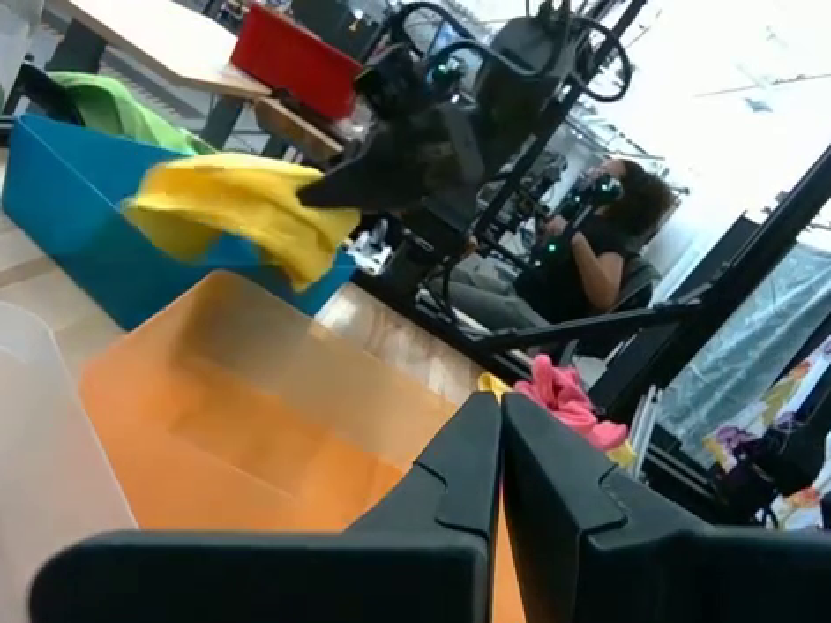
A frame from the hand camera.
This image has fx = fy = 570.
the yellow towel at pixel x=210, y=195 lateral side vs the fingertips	left
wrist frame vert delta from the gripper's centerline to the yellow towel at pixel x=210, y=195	up 3 mm
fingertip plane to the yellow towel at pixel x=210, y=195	309 mm
